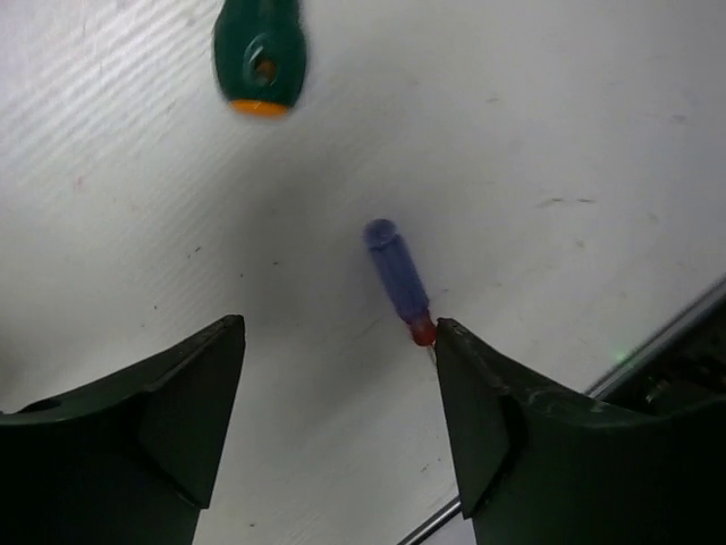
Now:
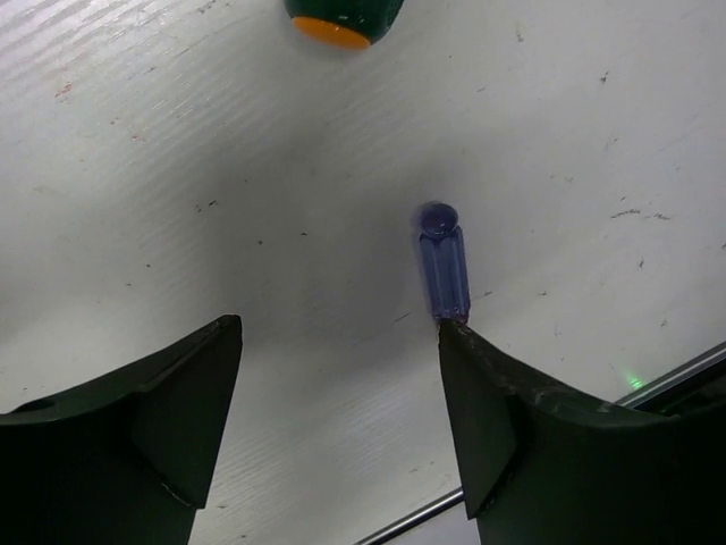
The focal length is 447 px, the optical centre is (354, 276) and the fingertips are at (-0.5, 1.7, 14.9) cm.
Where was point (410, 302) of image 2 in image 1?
[380, 308]
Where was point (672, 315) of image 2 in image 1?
[626, 286]
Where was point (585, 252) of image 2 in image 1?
[524, 242]
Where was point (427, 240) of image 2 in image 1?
[375, 250]
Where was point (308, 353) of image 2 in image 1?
[299, 365]
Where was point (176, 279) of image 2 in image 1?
[179, 316]
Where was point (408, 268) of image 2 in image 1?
[370, 278]
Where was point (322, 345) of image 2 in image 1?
[311, 356]
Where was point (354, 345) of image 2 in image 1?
[339, 353]
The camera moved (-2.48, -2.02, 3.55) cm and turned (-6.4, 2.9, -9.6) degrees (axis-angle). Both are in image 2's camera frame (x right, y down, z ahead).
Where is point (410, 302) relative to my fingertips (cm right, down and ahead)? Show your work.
Same point in image 1: (380, 308)
Lens distortion: small
With the camera's turn undone = (380, 308) rotated by (6.4, -2.9, 9.6) degrees = (356, 260)
Shift in x = 356 - 410 = -54 px
Pixels from centre = 356 - 354 = 2 px
Depth = (focal length * move right - pixels from centre * move ahead) / shift = (447 * (-2.48) - 2 * 3.55) / (-54) = (-1108.56 - 7.1) / (-54) = -1115.66 / (-54) = 20.7 cm
Right of the camera = (x - centre x) * depth / focal length = (410 - 354) * 20.7 / 447 = 2.6 cm
Down from the camera = (y - centre y) * depth / focal length = (302 - 276) * 20.7 / 447 = 1.2 cm
From the fingertips = (right, down, depth) - fingertips = (2.6, 1.2, 20.7) - (-0.5, 1.7, 14.9) = (3.1, -0.5, 5.8) cm
Between the fingers? no
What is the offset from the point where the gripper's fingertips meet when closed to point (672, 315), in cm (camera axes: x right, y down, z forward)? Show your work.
Same point in image 1: (626, 286)
Lens distortion: small
With the camera's turn undone = (626, 286) rotated by (6.4, -2.9, 9.6) degrees = (594, 279)
Shift in x = 594 - 672 = -78 px
Pixels from centre = 594 - 354 = 240 px
Depth = (focal length * move right - pixels from centre * move ahead) / shift = (447 * (-2.48) - 240 * 3.55) / (-78) = (-1108.56 - 852) / (-78) = -1960.56 / (-78) = 25.1 cm
Right of the camera: about 18.1 cm
Down from the camera: about 2.2 cm
From the fingertips = (right, down, depth) - fingertips = (18.1, 2.2, 25.1) - (-0.5, 1.7, 14.9) = (18.6, 0.5, 10.2) cm
Between the fingers? no
